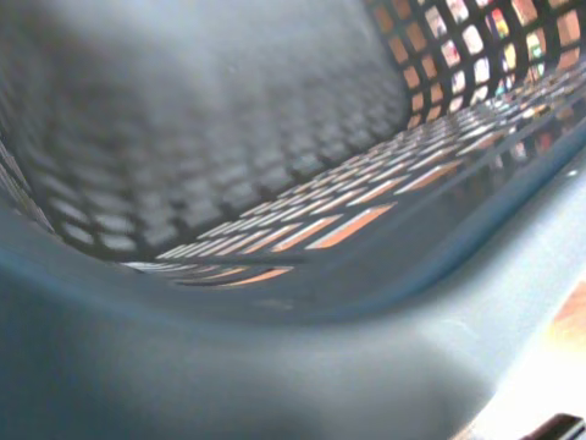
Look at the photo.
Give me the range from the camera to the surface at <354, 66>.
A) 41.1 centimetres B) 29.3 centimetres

A)

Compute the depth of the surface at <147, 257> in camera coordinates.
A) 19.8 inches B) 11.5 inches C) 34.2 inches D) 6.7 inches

B)

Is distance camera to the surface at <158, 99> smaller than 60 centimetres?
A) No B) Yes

B)

